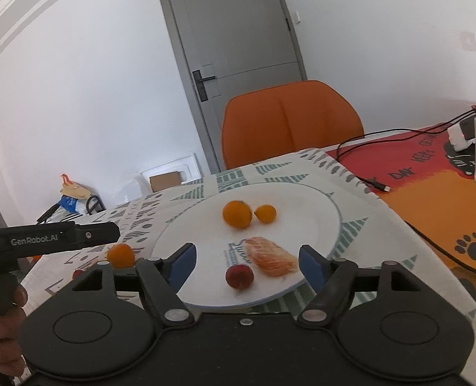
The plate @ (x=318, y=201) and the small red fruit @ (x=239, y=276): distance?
4.9 inches
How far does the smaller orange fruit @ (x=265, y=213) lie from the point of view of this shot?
11.1 inches
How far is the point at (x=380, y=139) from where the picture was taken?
18.6 inches
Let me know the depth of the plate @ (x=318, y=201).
9.9 inches
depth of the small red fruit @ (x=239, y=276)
7.6 inches
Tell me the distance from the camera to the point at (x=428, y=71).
19.3 inches
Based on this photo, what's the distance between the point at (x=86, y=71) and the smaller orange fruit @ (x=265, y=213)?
74.5 inches
